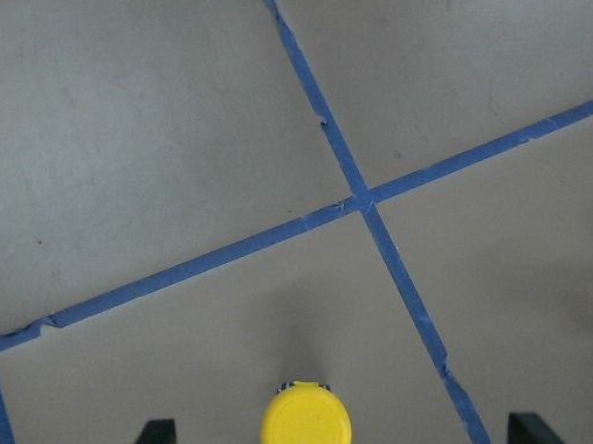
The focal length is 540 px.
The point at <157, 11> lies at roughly 38 centimeters from the camera.
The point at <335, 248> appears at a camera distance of 33 centimeters.
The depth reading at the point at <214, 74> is 36 centimeters.
